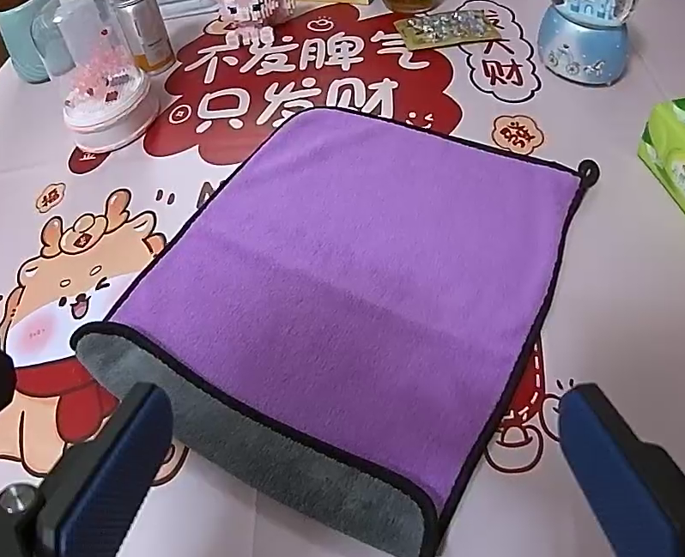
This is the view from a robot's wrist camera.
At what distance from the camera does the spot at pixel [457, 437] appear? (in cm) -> 31.8
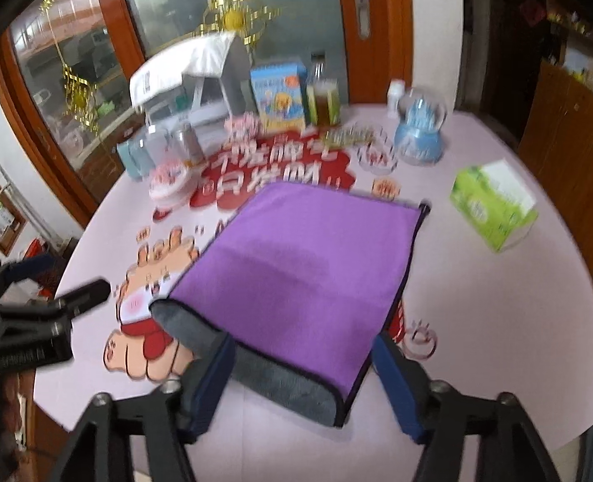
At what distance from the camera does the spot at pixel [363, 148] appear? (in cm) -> 51.7
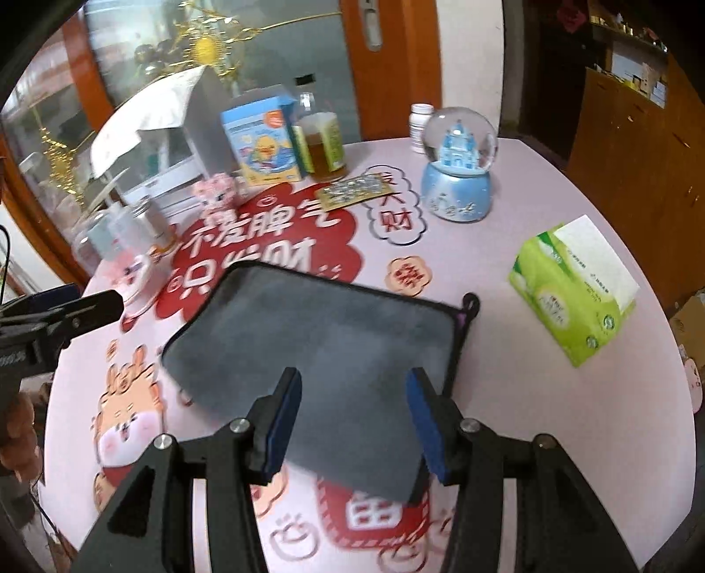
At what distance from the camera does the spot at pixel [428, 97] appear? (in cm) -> 45.4
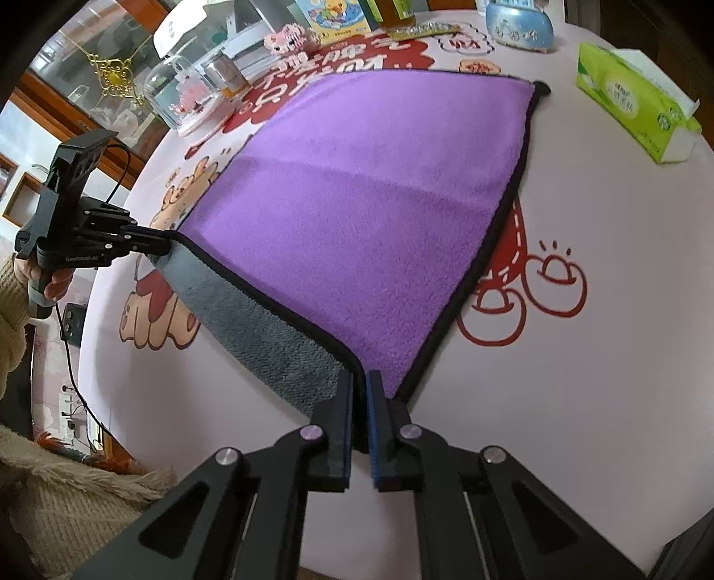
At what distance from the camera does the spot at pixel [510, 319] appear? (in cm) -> 12.9
